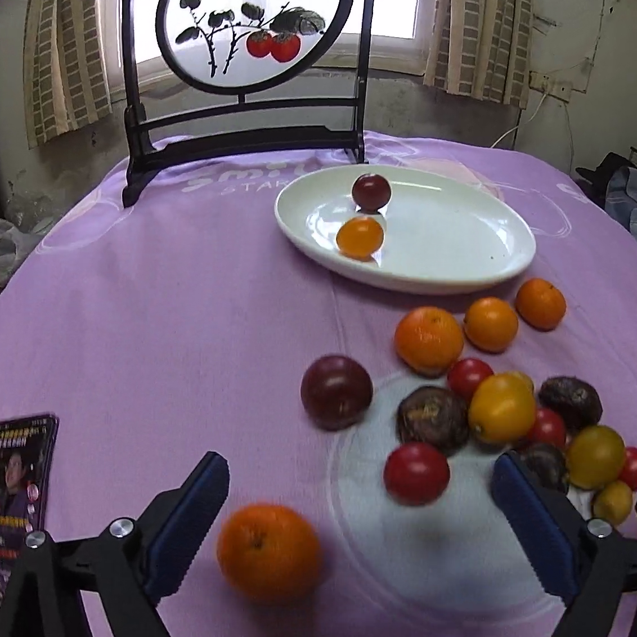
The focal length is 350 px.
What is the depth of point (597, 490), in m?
0.164
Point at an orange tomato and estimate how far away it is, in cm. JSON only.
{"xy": [360, 237], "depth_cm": 26.9}
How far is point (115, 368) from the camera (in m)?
0.202
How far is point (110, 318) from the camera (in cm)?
23.0
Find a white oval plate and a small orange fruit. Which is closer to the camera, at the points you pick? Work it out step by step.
White oval plate: at (451, 240), depth ≈ 32.5 cm
Small orange fruit: at (429, 341), depth ≈ 20.3 cm
Depths: 20.3 < 32.5
Closer: small orange fruit
